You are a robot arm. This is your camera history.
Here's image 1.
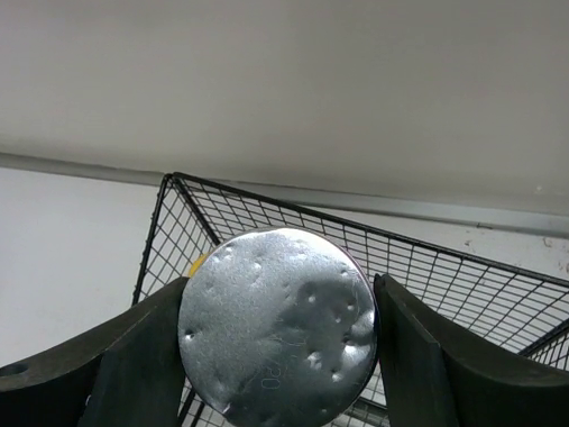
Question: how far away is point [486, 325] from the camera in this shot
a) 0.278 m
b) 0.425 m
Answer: b

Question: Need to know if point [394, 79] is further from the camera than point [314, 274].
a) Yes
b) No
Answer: a

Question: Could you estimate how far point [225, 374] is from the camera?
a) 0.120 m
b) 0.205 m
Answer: a

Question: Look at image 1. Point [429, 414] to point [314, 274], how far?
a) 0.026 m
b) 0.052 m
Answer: b

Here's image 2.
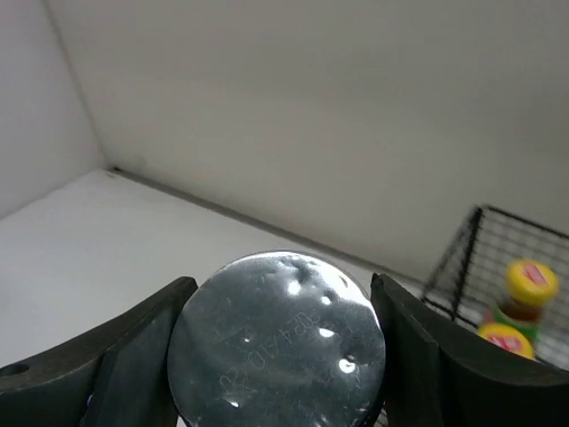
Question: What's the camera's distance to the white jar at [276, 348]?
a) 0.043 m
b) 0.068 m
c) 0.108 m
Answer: c

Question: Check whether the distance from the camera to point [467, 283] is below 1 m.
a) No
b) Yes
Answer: b

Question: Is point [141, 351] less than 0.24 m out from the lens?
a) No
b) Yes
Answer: b

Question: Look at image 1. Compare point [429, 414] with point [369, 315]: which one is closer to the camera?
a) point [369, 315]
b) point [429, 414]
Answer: b

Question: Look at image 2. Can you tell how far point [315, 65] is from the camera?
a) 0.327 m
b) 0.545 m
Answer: b

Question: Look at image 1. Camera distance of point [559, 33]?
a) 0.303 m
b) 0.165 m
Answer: a

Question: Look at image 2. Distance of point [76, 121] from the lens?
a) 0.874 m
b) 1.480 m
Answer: a

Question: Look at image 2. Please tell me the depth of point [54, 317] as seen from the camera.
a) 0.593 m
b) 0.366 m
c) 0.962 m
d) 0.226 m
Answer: a

